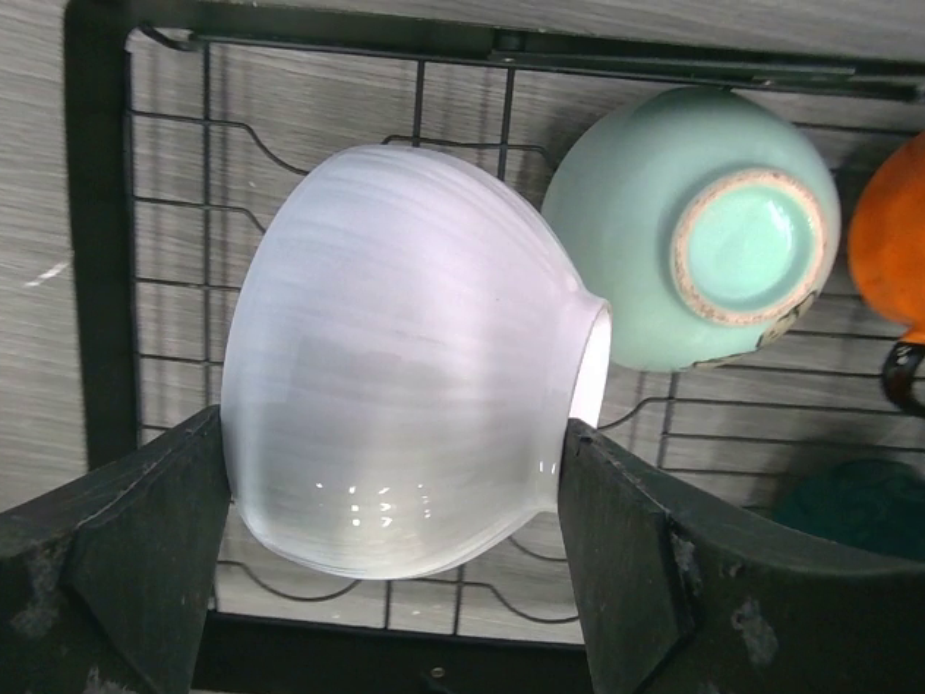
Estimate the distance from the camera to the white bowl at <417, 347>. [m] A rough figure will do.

Approximately 0.12 m

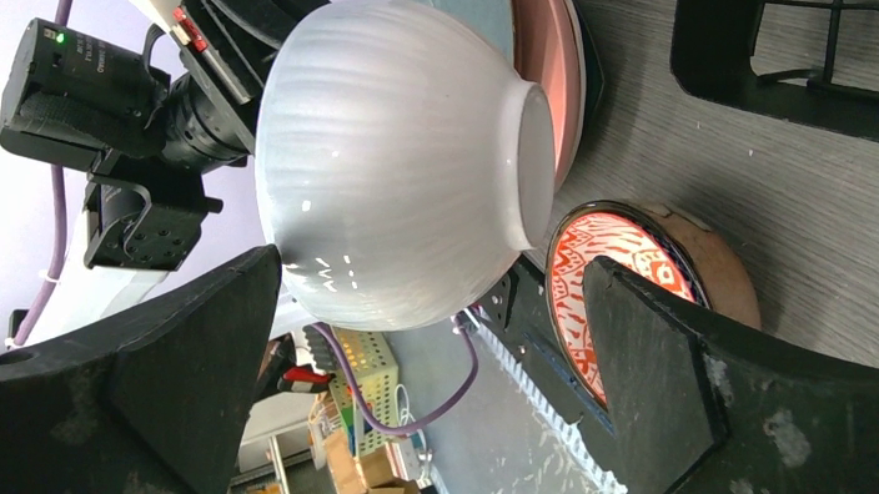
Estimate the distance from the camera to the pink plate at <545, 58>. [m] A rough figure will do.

Approximately 0.34 m

